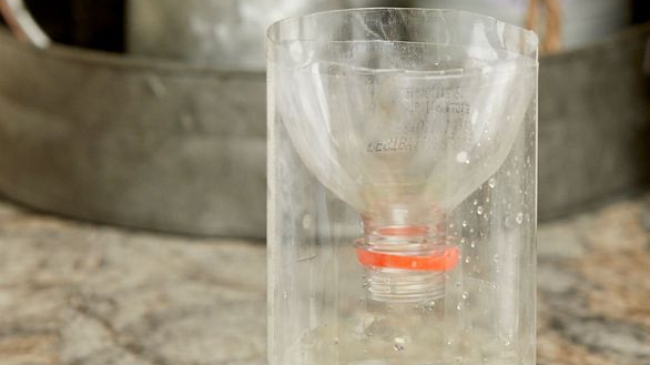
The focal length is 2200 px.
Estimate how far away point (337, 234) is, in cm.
66.4
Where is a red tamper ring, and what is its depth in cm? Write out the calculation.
Location: (410, 260)
Opposite edges: (357, 259), (458, 261)
Span in the image = sqrt((458 - 357)^2 + (261 - 259)^2) = 101 px
True span ≈ 3.0 cm
Depth = focal length * true span / span in the image = 2200 * 3.0 / 101 = 65.3 cm
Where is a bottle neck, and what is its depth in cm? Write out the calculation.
Location: (406, 256)
Opposite edges: (355, 245), (455, 266)
Span in the image = sqrt((455 - 355)^2 + (266 - 245)^2) = 102 px
True span ≈ 3.0 cm
Depth = focal length * true span / span in the image = 2200 * 3.0 / 102 = 64.7 cm
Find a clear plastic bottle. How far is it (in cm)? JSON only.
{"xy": [400, 293], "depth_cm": 65.8}
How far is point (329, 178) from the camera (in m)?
0.66
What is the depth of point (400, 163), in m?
0.65
